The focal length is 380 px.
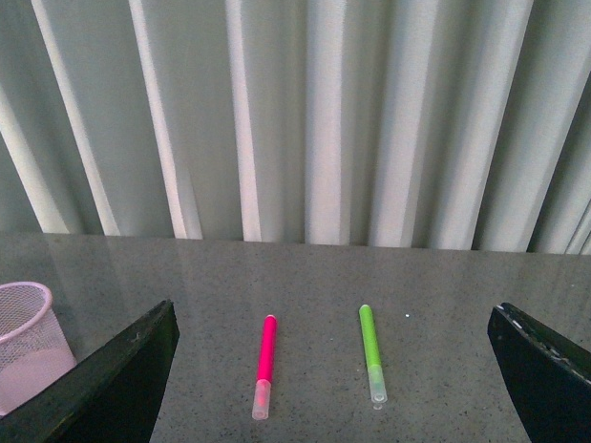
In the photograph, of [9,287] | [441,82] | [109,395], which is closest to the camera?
[109,395]

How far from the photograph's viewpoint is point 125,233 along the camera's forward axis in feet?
2.223

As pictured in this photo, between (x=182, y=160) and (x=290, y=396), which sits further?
(x=182, y=160)

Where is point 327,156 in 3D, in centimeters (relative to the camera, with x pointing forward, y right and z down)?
(56.4, 4.7, -9.6)

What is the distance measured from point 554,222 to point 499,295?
175 millimetres

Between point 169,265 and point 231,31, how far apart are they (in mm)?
346

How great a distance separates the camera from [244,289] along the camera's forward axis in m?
0.536

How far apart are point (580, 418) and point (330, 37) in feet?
1.613

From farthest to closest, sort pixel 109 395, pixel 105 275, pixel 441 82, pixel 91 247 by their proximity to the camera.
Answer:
pixel 91 247 → pixel 105 275 → pixel 441 82 → pixel 109 395

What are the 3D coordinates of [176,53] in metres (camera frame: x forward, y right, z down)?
(0.521, -0.163, -0.229)

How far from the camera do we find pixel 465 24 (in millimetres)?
496

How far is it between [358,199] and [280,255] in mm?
159

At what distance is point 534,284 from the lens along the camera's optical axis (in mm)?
545

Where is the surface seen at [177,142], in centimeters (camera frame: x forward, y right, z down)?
(57.4, -17.8, -11.8)

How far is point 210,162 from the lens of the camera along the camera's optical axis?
0.619 meters

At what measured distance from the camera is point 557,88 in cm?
48.6

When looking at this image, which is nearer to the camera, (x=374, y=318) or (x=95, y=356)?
(x=95, y=356)

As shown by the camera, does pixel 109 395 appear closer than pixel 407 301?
Yes

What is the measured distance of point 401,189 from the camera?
1.901ft

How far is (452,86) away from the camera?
54.0 centimetres

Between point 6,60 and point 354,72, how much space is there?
0.485 meters

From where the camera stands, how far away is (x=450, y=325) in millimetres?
470

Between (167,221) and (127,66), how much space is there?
27.5 cm
